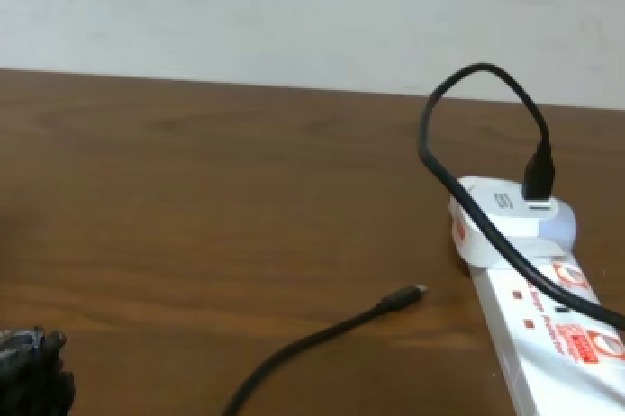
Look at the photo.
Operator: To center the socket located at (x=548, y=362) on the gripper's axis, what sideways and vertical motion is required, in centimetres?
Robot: 10.1cm right and 13.4cm down
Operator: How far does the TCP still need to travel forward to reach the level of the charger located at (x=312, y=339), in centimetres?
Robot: 18.2cm
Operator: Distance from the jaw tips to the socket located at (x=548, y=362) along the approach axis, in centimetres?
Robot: 15.0cm
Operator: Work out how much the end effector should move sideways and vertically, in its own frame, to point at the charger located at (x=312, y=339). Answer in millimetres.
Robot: 16mm left and 147mm down
